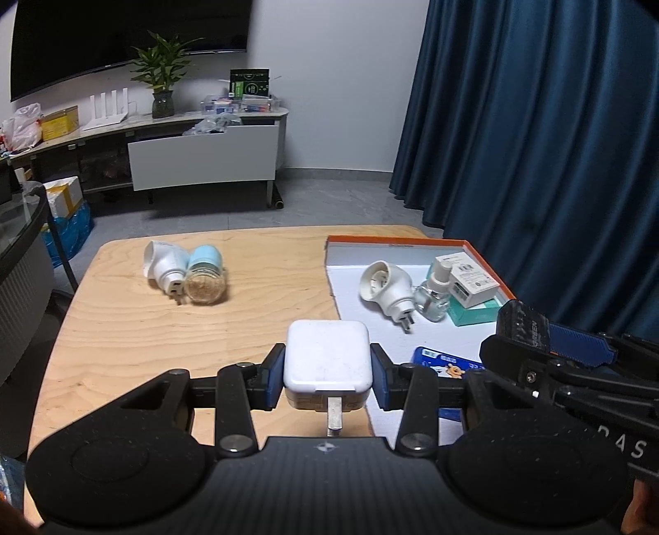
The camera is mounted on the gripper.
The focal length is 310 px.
Input: Suppose a tracker confused the two and placed the blue-capped jar at the white charger's location. In the image, is its error toward the right or left?
Output: Right
Input: To keep a tool well away from the white plug-in heater, on which side of the blue-capped jar should it wait, left or right in the image?
Output: Left
Input: Which side should I shove the teal box at (474,315) from, left or right, so it slides out of the frame across the closer side edge?
Output: Left
Input: Which of the white plug-in heater or the white charger could a straight wire from the camera reach only using the longer length?
Output: The white plug-in heater
